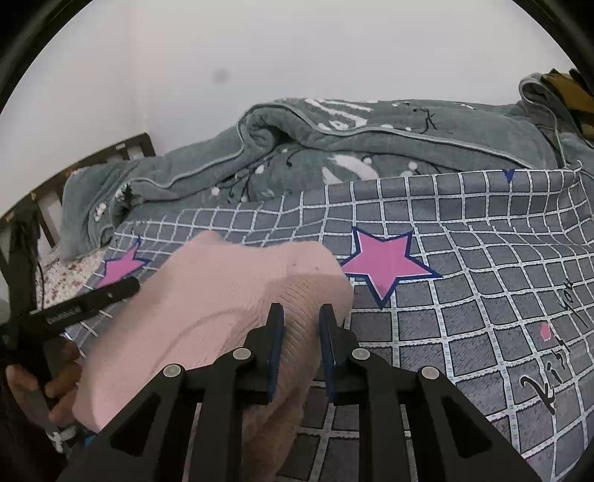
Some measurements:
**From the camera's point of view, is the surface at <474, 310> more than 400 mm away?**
Nope

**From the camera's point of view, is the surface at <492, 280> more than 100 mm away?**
Yep

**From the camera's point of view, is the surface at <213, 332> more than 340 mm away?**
Nope

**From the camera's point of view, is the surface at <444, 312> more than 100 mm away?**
Yep

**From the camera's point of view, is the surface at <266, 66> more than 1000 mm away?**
Nope

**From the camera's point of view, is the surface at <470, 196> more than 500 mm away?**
Nope

